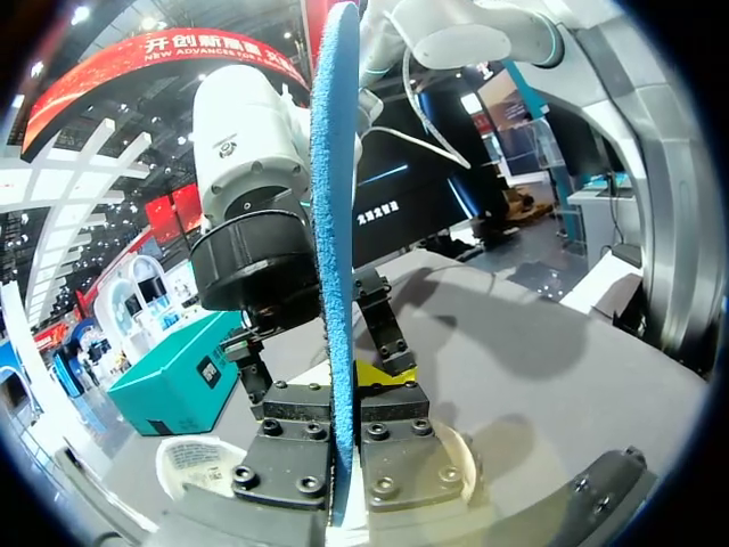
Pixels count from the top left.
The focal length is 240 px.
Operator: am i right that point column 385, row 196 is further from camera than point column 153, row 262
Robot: no
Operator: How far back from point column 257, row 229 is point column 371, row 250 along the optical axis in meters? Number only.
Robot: 2.20
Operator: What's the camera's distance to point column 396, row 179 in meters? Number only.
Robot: 2.12
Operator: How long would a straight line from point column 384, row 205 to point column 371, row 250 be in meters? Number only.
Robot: 0.44
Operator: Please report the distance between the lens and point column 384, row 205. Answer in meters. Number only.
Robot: 2.18
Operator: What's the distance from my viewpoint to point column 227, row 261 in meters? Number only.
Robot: 0.09
